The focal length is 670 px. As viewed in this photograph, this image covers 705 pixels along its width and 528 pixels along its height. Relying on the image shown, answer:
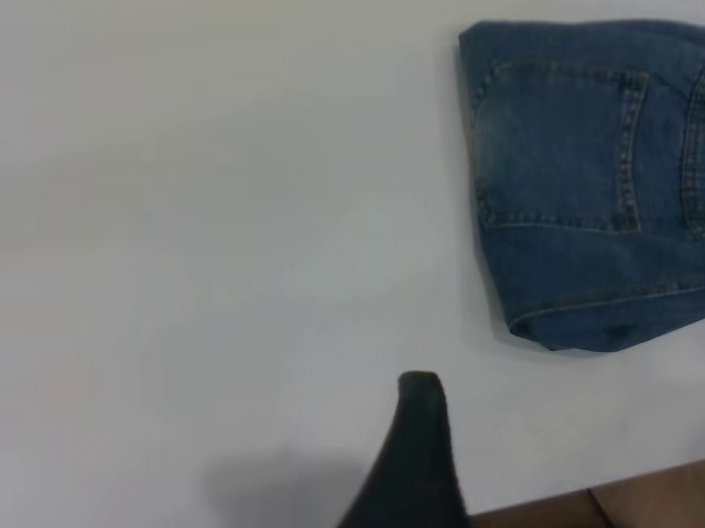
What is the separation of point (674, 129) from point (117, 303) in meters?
0.410

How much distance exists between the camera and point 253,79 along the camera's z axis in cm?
50.0

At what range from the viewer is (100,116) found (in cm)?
48.2

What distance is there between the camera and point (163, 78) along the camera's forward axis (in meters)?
0.493

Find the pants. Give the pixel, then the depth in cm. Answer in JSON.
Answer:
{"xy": [595, 177], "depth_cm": 47.8}

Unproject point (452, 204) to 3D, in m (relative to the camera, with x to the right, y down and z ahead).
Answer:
(0.068, -0.050, 0.493)

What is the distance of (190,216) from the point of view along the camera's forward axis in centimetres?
47.2

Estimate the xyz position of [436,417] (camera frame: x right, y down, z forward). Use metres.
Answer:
(0.012, 0.023, 0.107)

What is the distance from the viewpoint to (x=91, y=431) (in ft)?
1.420

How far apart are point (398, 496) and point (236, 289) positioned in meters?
0.390

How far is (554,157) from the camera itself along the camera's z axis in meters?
0.476

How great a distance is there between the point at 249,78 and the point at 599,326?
0.999 feet

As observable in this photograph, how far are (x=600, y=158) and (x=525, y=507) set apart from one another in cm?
24.7

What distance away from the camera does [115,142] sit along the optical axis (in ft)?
1.571

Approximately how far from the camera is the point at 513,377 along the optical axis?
0.469 meters
